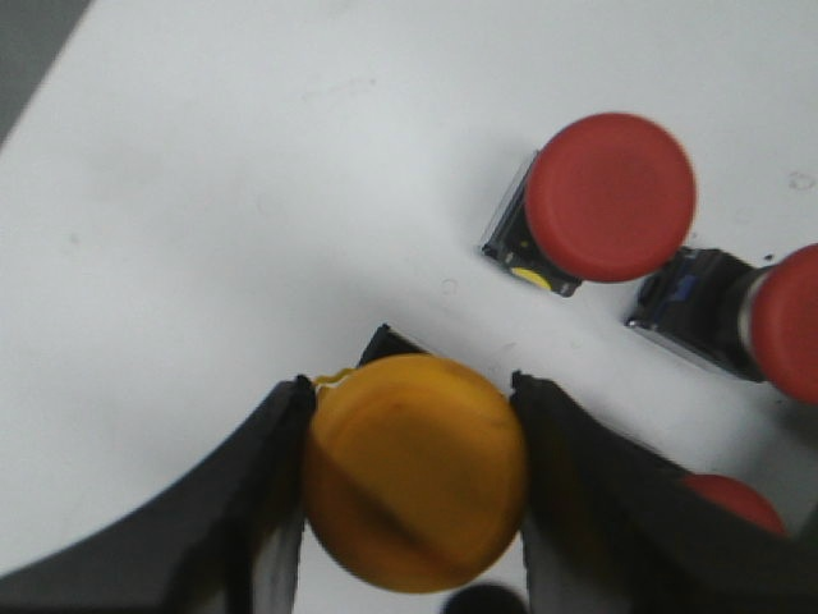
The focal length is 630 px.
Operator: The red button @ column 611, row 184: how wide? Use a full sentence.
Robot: In reality, the red button @ column 611, row 184 is 38 millimeters wide.
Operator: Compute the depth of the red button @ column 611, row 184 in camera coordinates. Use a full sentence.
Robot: The scene depth at the red button @ column 611, row 184 is 143 millimeters.
